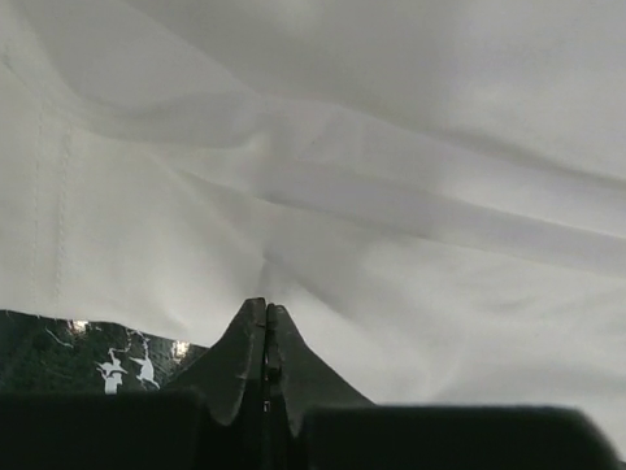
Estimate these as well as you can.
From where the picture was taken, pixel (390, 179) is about 12.6 centimeters away.
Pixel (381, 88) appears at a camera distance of 11.4 centimeters.
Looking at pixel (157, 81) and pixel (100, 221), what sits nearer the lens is pixel (157, 81).
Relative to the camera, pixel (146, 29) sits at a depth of 11.2 centimeters.
